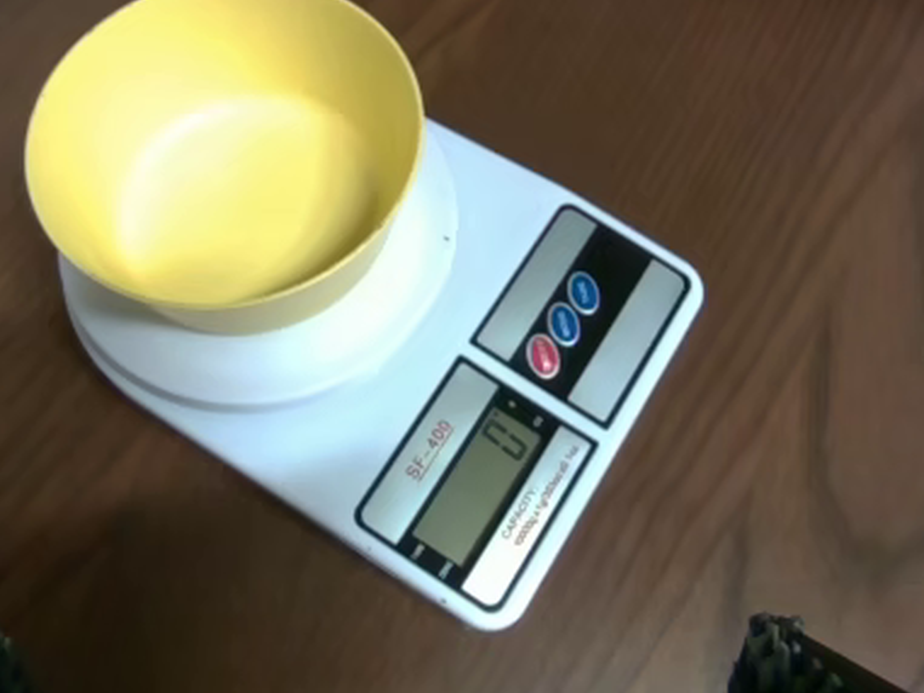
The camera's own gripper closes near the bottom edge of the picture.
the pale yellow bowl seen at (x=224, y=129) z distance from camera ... 280 millimeters
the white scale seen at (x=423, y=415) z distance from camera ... 264 millimeters
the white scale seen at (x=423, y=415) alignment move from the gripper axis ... right 13 millimeters and down 50 millimeters
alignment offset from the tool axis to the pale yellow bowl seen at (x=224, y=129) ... left 57 millimeters and up 34 millimeters
